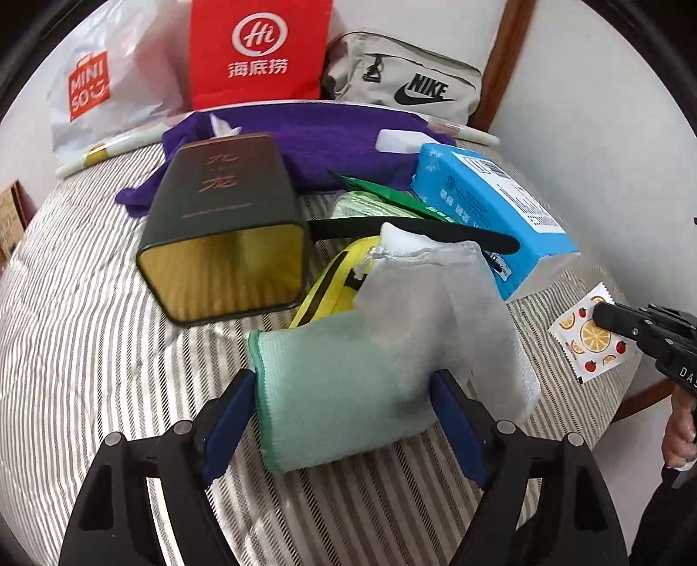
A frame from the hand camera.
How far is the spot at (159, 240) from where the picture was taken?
Roughly 0.089 meters.

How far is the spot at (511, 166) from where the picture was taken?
Roughly 0.445 meters.

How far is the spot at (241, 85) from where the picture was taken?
Roughly 0.310 meters.

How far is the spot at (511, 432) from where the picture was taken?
Roughly 0.065 meters.

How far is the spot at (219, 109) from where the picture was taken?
Roughly 0.274 meters.

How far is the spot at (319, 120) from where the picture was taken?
Roughly 0.329 meters.

